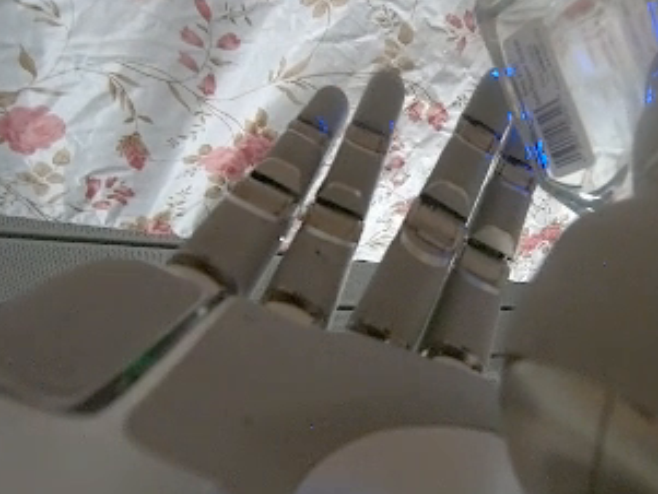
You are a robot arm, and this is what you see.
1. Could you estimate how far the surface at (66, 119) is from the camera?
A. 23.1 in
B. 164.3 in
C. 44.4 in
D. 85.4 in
A
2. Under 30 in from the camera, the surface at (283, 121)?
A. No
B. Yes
B
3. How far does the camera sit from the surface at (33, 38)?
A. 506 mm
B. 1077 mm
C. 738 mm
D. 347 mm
A
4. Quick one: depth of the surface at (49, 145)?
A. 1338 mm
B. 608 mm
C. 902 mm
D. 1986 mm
B
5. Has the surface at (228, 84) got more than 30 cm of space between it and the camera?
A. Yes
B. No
A
